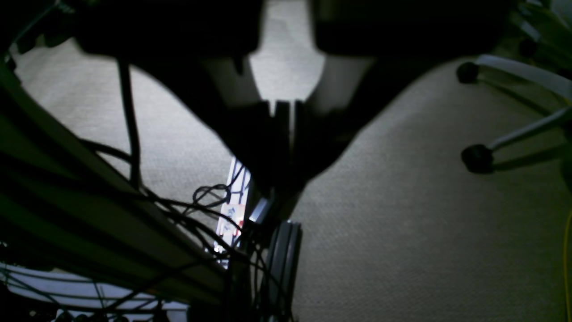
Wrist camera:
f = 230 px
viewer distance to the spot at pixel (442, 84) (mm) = 859
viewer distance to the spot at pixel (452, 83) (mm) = 859
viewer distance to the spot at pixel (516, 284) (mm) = 487
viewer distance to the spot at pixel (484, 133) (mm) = 717
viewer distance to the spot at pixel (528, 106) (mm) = 772
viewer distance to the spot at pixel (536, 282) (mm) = 483
